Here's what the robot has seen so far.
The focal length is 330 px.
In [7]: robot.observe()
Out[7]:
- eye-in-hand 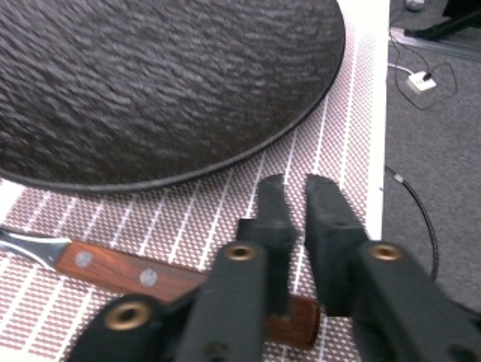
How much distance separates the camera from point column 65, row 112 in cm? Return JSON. {"answer_cm": 15.8}
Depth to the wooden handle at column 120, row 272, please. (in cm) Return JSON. {"answer_cm": 12.3}
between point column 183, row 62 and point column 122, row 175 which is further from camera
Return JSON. {"answer": "point column 183, row 62"}
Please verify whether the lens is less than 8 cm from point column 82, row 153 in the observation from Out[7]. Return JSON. {"answer": false}
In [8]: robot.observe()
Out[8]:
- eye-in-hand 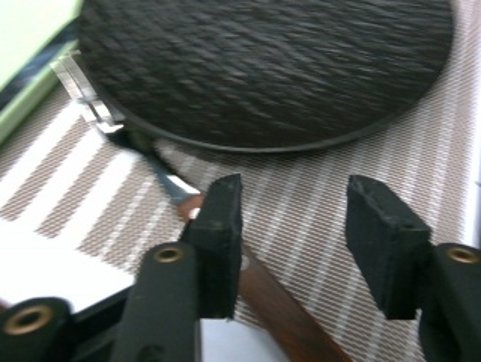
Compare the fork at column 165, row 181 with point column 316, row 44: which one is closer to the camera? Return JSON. {"answer": "fork at column 165, row 181"}
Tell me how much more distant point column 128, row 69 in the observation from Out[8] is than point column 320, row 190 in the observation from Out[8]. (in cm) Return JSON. {"answer_cm": 2.2}
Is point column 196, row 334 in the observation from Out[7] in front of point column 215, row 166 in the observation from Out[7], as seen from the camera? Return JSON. {"answer": true}
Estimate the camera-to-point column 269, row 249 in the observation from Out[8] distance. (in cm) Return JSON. {"answer_cm": 13.7}
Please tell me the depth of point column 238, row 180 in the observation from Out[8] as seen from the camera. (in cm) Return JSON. {"answer_cm": 9.6}
